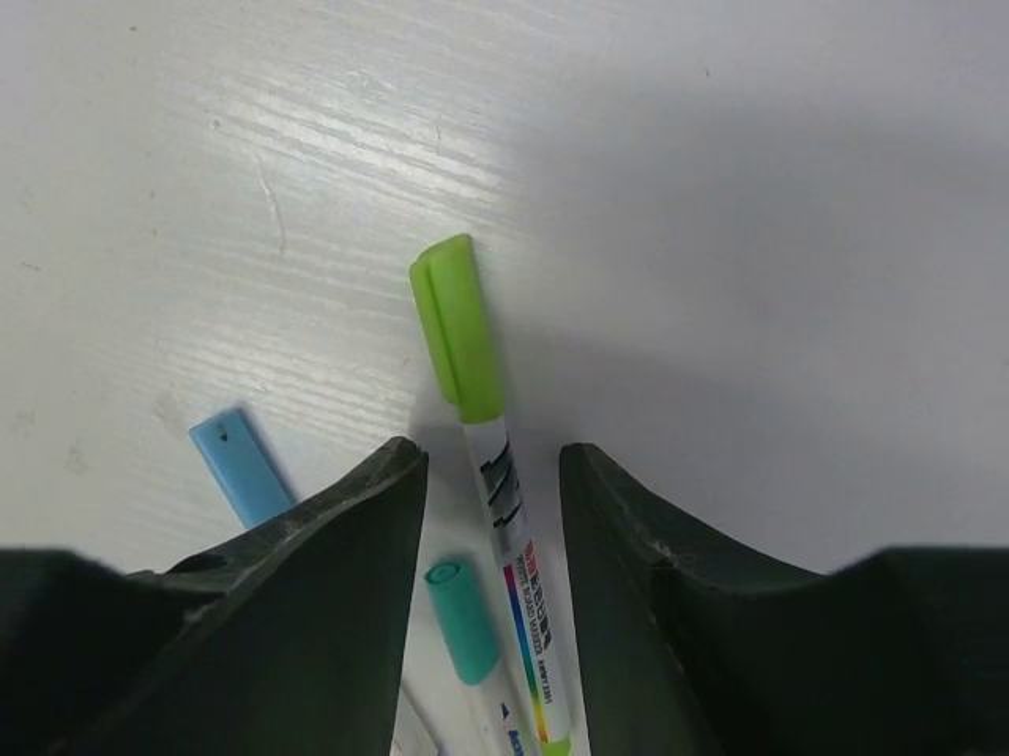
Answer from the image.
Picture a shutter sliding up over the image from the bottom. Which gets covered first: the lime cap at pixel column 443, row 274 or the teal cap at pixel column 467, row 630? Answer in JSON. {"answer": "the teal cap"}
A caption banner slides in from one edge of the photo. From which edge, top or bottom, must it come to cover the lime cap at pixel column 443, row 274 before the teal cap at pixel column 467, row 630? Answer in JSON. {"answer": "top"}
